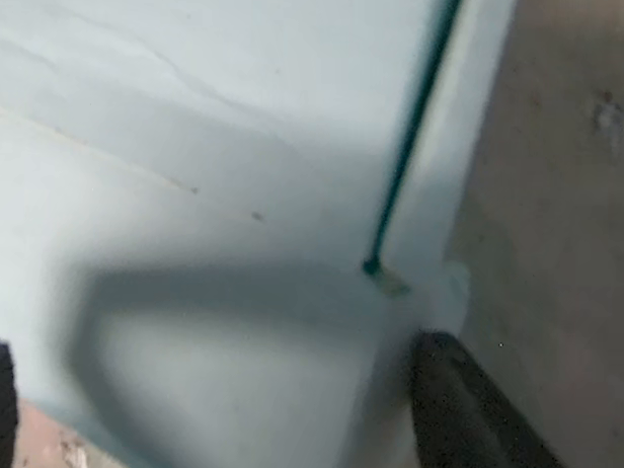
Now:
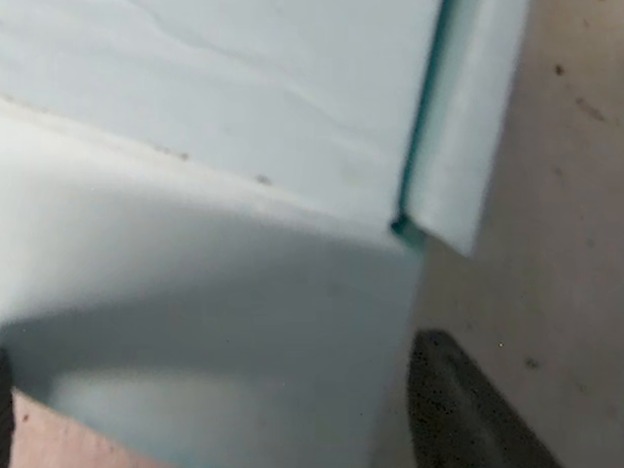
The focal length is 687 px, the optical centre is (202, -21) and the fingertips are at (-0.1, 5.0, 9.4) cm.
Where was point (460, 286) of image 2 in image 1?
[606, 188]
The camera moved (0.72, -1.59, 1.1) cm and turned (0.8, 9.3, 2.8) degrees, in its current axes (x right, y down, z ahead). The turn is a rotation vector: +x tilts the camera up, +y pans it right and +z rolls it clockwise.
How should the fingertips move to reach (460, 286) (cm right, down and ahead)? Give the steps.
Match in image 1: (606, 188)
Lens distortion: small
Without the rotation = (606, 188) rotated by (-0.8, -9.3, -2.8) degrees = (478, 166)
Disparity in y = 166 - 286 = -120 px
Pixels from centre = 166 - (-21) = 187 px
Depth = (focal length × move down - pixels from centre × move ahead) / disparity = (687 × (-1.59) - 187 × 1.1) / (-120) = (-1092.33 - 205.7) / (-120) = -1298.03 / (-120) = 10.8 cm
Right of the camera ≈ 4.0 cm
Down from the camera ≈ 4.5 cm
From the fingertips = (right, down, depth) - fingertips = (4.0, 4.5, 10.8) - (-0.1, 5.0, 9.4) = (4.1, -0.5, 1.4) cm
Would closing now pinch that exact spot? maybe
